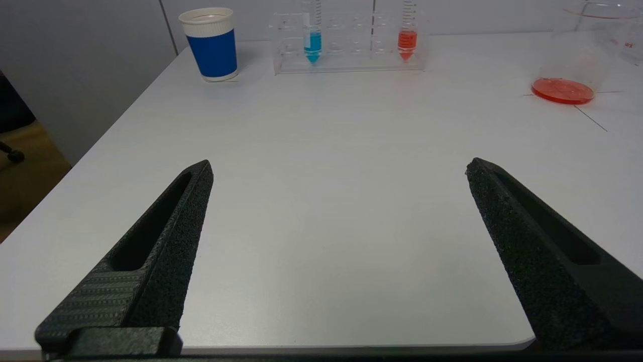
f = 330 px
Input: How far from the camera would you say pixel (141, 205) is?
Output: 0.316 m.
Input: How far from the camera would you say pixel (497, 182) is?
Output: 0.103 m.
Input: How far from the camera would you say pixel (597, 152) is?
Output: 0.350 m.
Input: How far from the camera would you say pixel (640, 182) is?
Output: 0.314 m.
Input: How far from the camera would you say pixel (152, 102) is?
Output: 0.474 m.
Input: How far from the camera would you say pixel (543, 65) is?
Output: 0.454 m.
